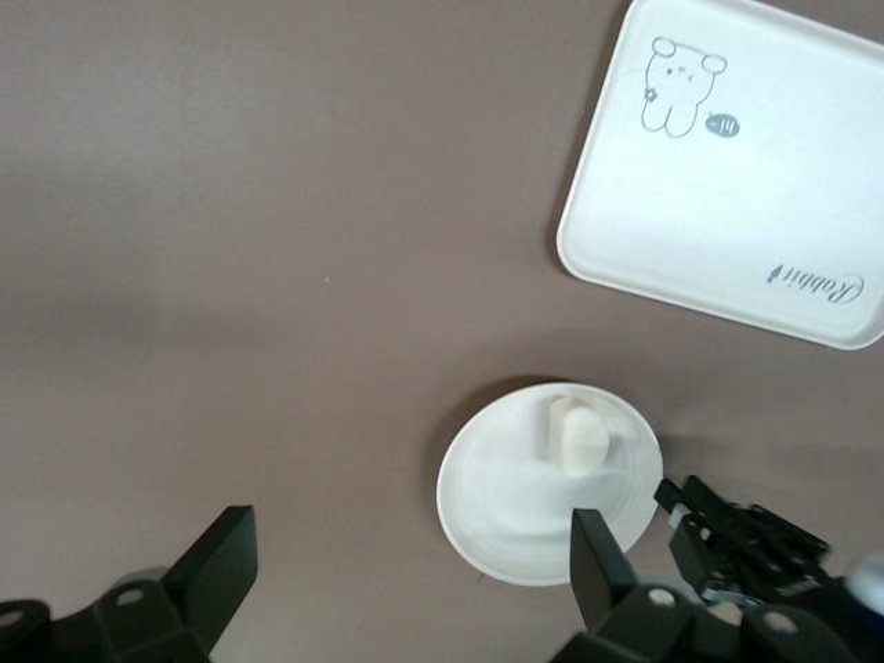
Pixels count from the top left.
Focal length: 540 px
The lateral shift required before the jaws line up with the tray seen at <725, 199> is 23 cm right.
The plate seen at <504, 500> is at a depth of 49 cm.
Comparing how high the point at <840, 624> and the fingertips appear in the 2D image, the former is lower.
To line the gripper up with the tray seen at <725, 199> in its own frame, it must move 15 cm up.
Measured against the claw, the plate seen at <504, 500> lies right.
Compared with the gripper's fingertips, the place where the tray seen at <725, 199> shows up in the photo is higher.
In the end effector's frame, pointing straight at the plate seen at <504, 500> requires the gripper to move down.
